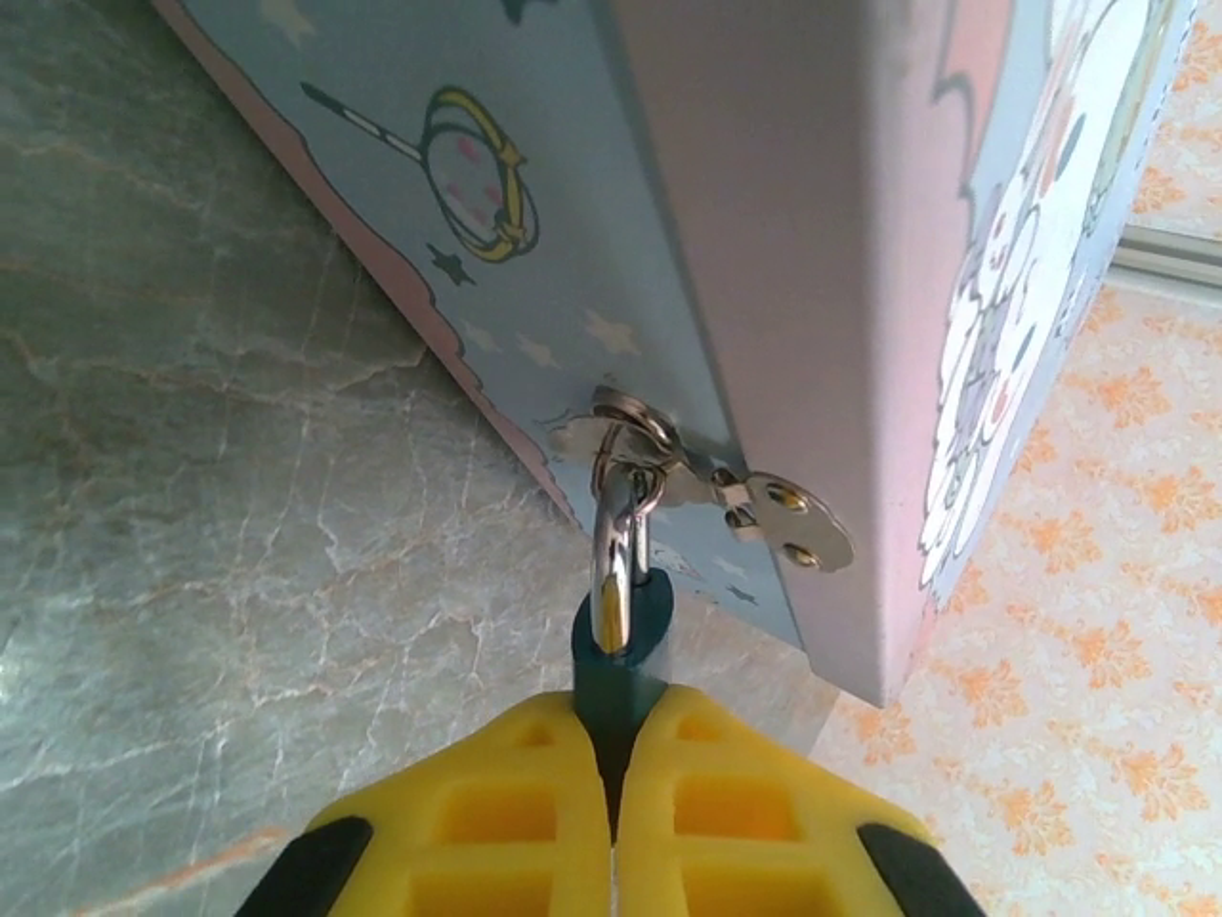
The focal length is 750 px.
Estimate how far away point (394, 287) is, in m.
0.10
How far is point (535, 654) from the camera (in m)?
0.19
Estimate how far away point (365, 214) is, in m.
0.08
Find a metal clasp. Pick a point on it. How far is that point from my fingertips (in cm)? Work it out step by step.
Where the fingertips would meet: pixel (611, 738), depth ≈ 9.4 cm
Metal clasp: pixel (631, 491), depth ≈ 8.5 cm
Ahead = object depth − fingertip depth = 8.5 − 9.4 = -0.9 cm
Right of the fingertips ≈ 0.2 cm
Down from the fingertips ≈ -3.1 cm
Distance = √(ahead² + right² + down²) = √((-0.9)² + 0.2² + (-3.1)²) = 3.2 cm
